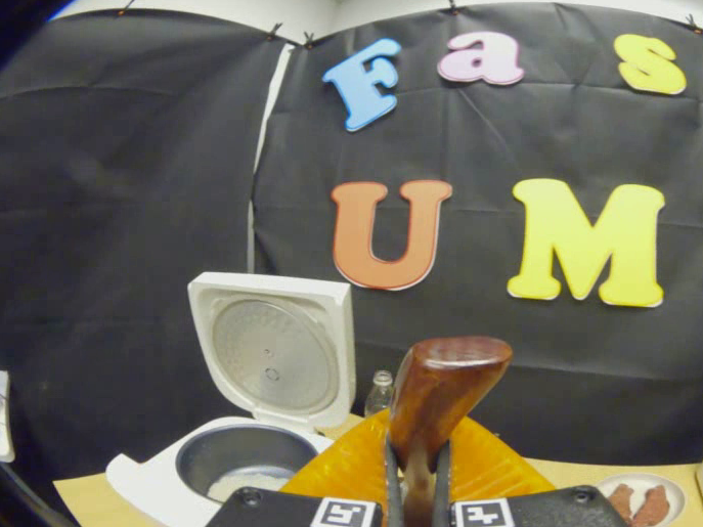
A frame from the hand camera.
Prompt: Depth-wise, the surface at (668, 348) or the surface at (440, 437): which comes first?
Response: The surface at (440, 437)

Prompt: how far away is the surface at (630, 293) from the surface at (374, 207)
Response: 651 mm

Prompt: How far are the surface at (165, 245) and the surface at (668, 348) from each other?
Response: 1373 mm

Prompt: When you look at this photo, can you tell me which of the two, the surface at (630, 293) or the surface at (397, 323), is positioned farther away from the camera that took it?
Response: The surface at (397, 323)

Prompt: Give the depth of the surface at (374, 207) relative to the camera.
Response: 810 mm

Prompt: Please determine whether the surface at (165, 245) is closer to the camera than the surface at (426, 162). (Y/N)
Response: N

